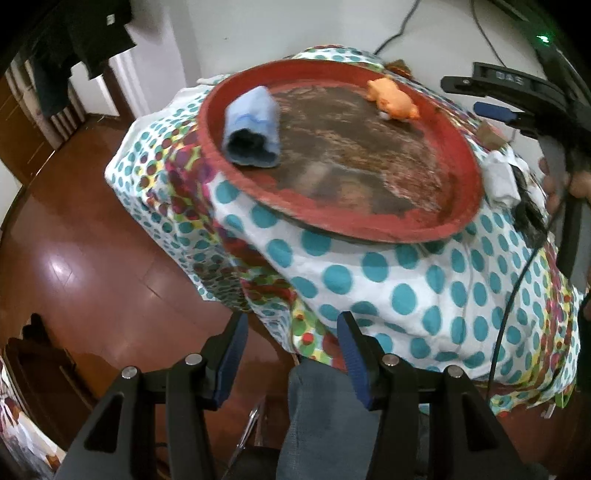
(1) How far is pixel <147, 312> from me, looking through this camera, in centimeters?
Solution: ~70.8 cm
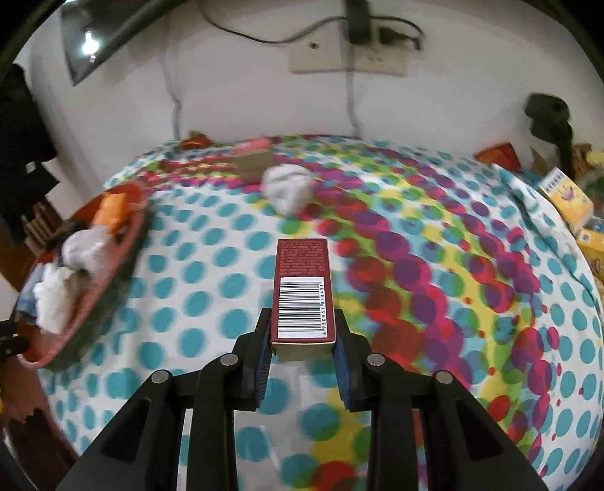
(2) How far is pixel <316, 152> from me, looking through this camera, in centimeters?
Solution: ~31.2 cm
